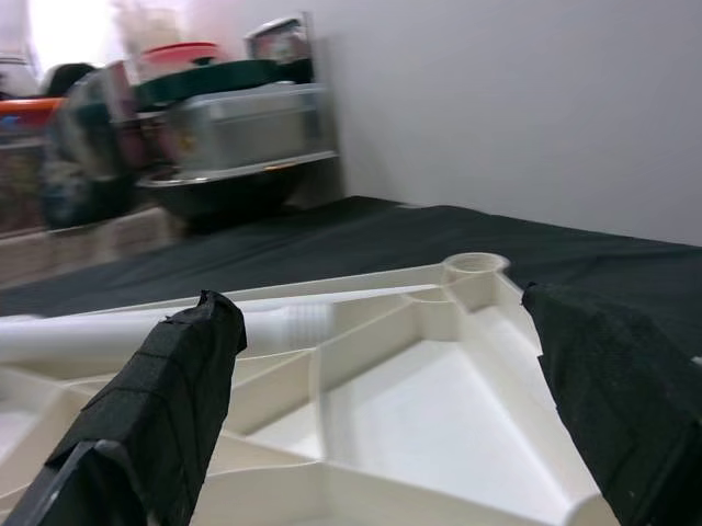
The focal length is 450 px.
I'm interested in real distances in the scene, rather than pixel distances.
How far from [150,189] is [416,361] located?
68.5cm

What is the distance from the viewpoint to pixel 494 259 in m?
0.401

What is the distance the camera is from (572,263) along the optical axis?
50.9 centimetres

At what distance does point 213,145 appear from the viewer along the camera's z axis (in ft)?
2.686

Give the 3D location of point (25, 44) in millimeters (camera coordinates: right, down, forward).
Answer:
(-857, -561, 1131)

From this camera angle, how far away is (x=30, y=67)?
1130 millimetres

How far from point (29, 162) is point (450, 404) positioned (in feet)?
3.215

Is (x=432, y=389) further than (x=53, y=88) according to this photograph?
No

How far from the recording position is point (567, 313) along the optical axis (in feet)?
0.285

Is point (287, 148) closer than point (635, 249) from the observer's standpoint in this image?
No

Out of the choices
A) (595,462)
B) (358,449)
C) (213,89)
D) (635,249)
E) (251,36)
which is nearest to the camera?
(595,462)

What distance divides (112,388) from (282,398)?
21.1 centimetres

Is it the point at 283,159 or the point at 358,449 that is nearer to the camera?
the point at 358,449

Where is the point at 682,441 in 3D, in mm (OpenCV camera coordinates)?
(43, 24, 59)

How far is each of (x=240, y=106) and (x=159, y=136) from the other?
303 mm

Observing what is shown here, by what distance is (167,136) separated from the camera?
36.52 inches

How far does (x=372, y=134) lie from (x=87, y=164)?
23.79 inches

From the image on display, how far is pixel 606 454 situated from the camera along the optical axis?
75 millimetres

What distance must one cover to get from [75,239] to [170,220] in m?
0.196

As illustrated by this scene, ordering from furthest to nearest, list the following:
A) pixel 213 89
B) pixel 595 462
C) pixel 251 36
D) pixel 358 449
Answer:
pixel 251 36
pixel 213 89
pixel 358 449
pixel 595 462

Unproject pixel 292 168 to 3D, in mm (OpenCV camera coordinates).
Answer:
(-129, -181, 849)

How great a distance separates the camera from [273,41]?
3.160 ft

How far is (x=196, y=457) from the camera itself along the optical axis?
77 mm
